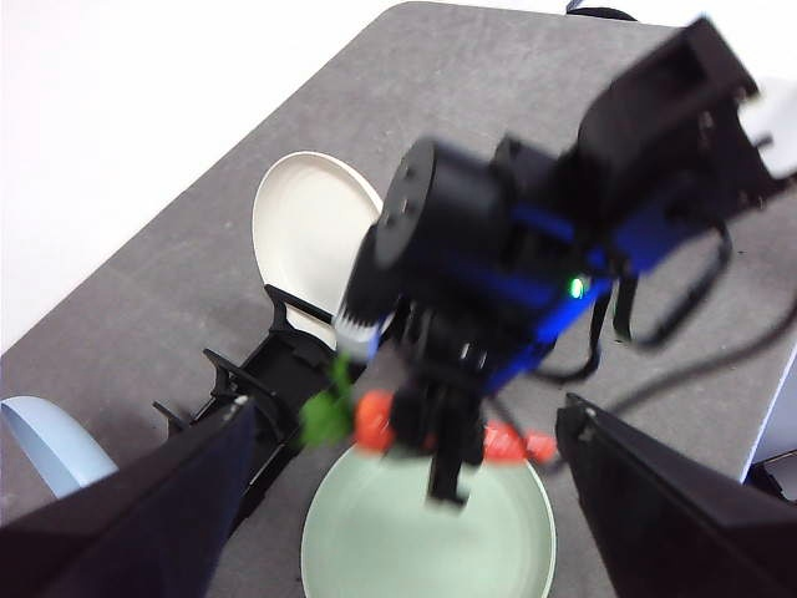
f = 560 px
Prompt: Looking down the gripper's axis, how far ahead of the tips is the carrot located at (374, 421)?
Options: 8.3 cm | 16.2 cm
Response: 16.2 cm

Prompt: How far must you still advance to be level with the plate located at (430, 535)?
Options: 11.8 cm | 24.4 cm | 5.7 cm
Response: 24.4 cm

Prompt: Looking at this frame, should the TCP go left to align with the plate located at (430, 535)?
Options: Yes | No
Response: No

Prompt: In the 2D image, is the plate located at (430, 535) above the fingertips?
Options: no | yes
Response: no

